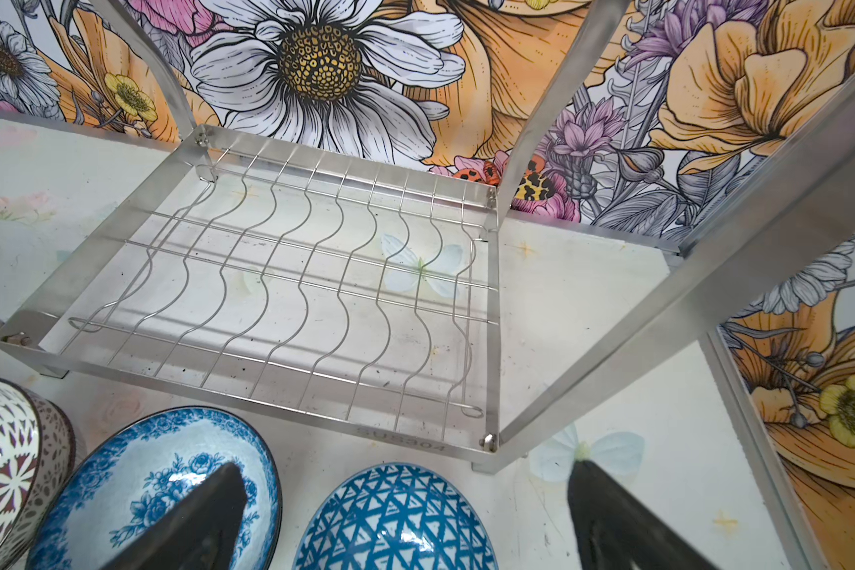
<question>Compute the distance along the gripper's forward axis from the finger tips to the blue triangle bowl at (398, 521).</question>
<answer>6.2 centimeters in the pointing direction.</answer>
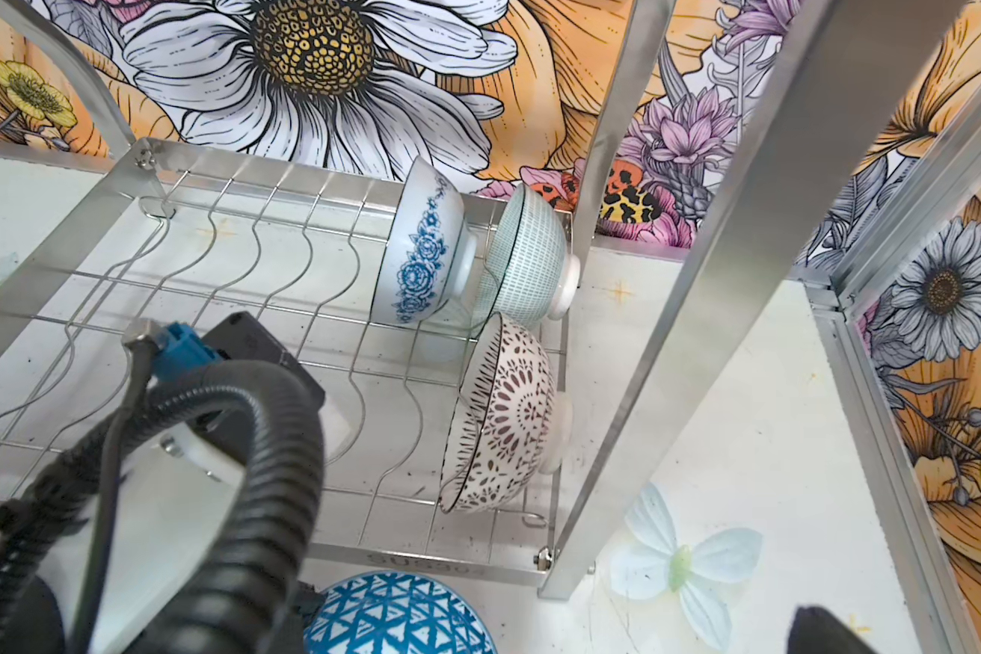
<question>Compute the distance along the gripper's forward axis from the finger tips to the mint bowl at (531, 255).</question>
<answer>25.7 centimeters in the pointing direction.</answer>
